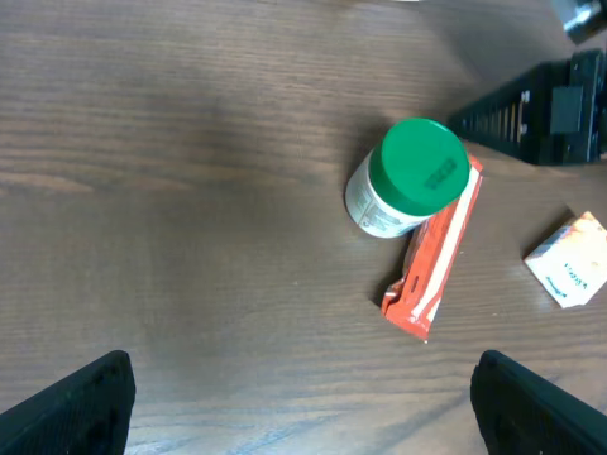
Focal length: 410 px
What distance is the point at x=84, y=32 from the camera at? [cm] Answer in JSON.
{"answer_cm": 34}
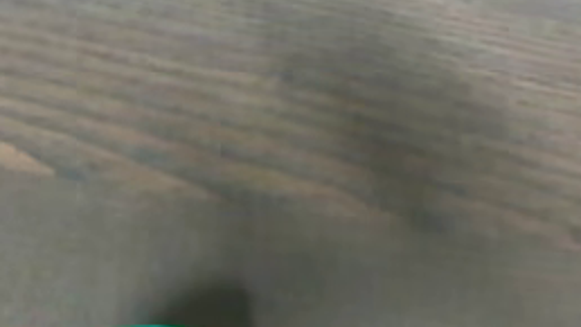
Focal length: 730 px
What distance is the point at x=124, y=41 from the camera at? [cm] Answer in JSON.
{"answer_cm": 37}
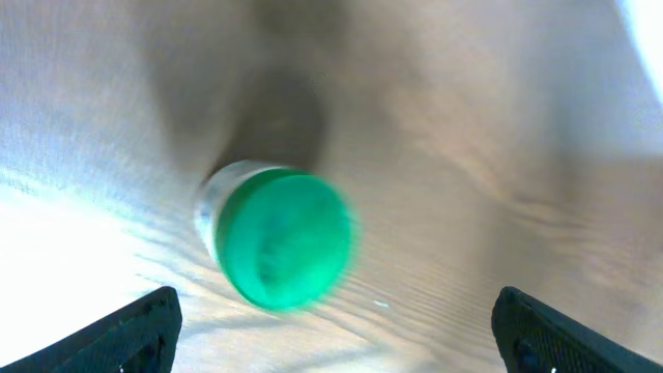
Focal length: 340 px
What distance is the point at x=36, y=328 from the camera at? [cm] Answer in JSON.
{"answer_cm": 18}
